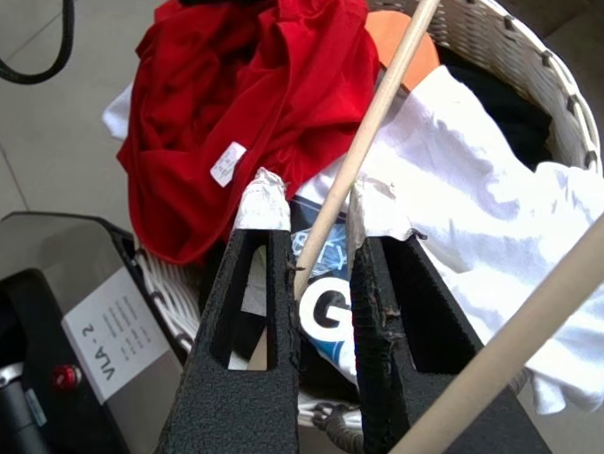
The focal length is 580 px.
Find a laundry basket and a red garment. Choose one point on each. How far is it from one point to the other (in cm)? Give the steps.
Laundry basket: pixel (477, 30), depth ≈ 44.5 cm
Red garment: pixel (256, 73), depth ≈ 39.7 cm
Gap in the image plane ≈ 17.5 cm
Depth gap = 44.5 − 39.7 = 4.8 cm
Distance = √(gap in the image plane² + depth gap²) = √(17.5² + 4.8²) = 18.1 cm
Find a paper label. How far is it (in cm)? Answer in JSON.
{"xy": [119, 344], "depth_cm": 56.7}
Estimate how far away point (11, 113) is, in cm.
104.7
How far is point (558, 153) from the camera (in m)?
0.428
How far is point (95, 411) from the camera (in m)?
0.568
